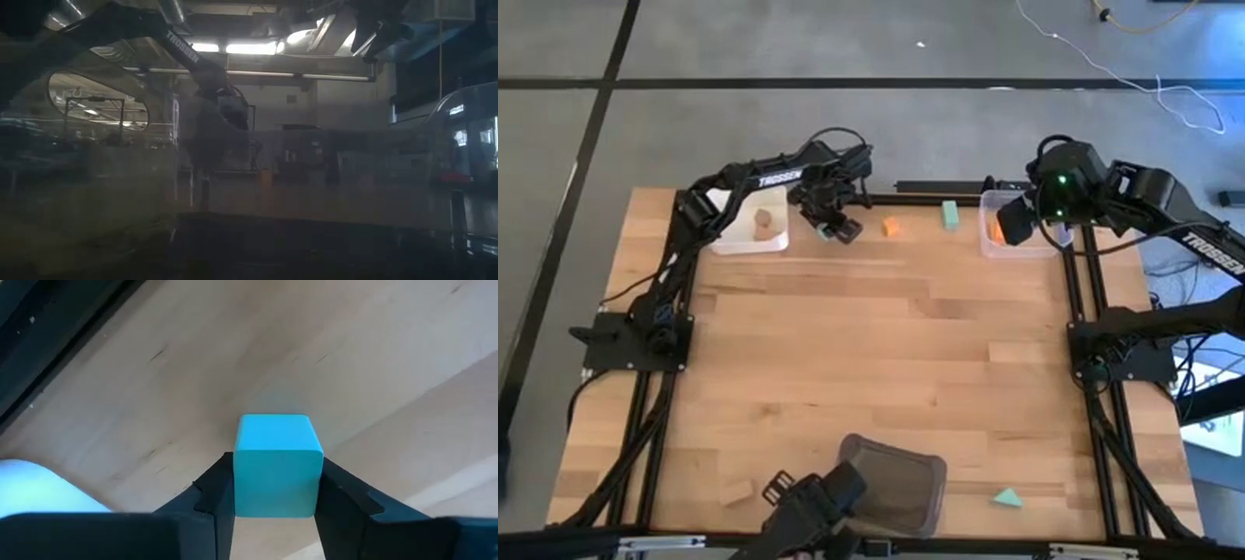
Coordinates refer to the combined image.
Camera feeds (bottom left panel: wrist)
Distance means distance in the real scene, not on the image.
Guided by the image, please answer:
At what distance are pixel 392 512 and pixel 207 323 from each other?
89mm

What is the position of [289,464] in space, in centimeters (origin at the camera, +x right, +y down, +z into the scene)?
(1.3, 1.4, 8.5)

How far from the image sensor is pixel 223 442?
12.1cm

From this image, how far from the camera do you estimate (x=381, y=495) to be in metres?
0.069

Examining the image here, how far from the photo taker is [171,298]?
0.096 metres

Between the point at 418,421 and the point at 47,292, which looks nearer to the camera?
the point at 47,292

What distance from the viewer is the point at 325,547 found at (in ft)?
0.280

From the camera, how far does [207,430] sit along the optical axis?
0.391 feet

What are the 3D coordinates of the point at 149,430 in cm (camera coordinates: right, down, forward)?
(-4.9, 0.4, 11.9)

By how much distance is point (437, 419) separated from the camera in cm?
11.5

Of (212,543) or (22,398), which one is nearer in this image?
(212,543)

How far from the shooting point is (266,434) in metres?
0.095

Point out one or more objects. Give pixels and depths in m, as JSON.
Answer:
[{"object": "teal cube", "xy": [278, 464], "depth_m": 0.085}]

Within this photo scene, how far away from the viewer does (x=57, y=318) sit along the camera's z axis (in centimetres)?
8.9

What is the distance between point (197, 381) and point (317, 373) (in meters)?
0.051

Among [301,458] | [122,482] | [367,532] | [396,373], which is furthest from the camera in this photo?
[122,482]

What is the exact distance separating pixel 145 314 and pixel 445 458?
0.152m

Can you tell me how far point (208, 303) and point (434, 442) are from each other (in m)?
0.120
